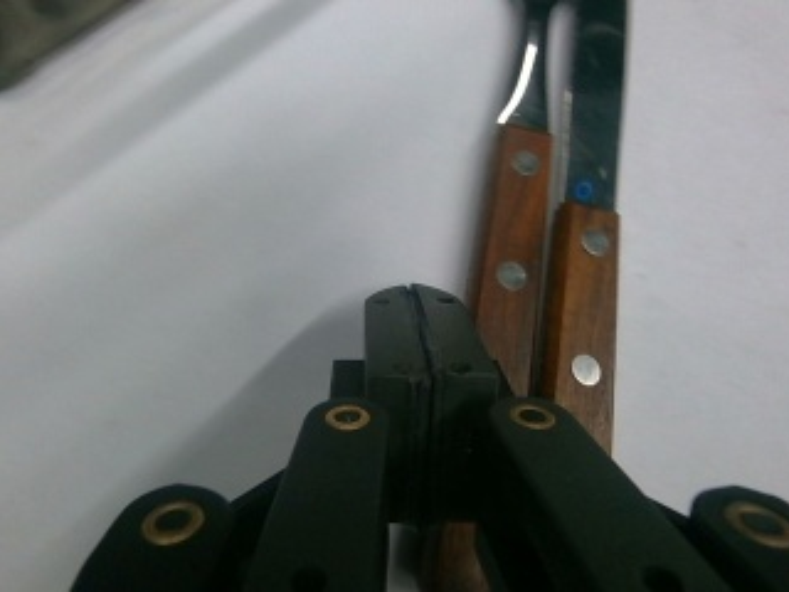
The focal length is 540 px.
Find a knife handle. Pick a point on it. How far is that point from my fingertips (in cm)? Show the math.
Where the fingertips would meet: at (405, 331), depth: about 11.4 cm
Knife handle: at (575, 381), depth: about 10.6 cm
Ahead = object depth - fingertip depth = 10.6 - 11.4 = -0.8 cm
Right of the fingertips: about 3.3 cm
Down from the fingertips: about 0.9 cm
Distance = sqrt(ahead^2 + right^2 + down^2) = sqrt((-0.8)^2 + 3.3^2 + 0.9^2) = 3.5 cm
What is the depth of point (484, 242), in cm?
12.0
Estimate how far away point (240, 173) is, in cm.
12.6
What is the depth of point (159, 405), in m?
0.111
